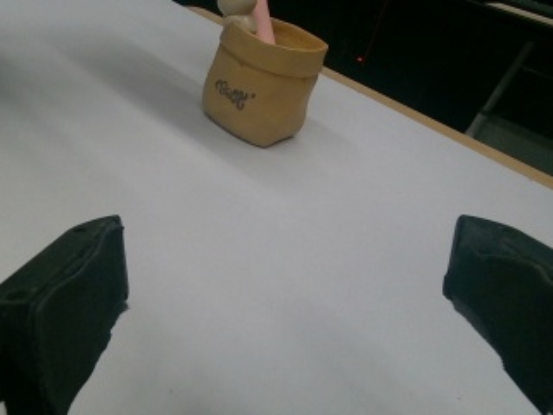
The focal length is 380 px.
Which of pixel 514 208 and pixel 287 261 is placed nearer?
pixel 287 261

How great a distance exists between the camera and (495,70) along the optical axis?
1.445 m

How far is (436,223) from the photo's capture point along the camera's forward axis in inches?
10.68

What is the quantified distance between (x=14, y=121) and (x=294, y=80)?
191 millimetres

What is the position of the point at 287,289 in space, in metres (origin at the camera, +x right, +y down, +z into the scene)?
(0.005, 0.041, 0.189)

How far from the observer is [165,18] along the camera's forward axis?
0.504 meters

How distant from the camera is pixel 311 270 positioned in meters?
0.203

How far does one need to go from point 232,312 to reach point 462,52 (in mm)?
1686

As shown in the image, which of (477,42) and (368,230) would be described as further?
(477,42)

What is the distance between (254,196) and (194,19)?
0.408 m

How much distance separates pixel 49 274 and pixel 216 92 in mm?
242

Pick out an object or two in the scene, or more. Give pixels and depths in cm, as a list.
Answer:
- holder [263,80]: 26.1 cm

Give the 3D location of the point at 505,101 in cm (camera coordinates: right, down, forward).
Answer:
(87.7, -40.8, 148.4)

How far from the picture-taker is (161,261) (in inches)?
7.14

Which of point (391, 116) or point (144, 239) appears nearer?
point (144, 239)

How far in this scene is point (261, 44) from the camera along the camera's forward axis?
0.810 ft

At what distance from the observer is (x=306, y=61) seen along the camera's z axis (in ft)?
0.850

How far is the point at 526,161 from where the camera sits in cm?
153.5
